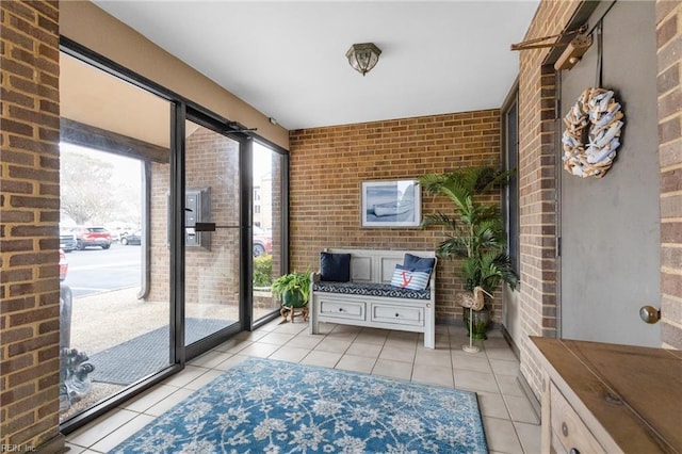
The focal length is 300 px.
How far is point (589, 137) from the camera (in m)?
1.311
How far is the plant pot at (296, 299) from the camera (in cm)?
376.6
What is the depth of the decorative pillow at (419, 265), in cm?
342.6
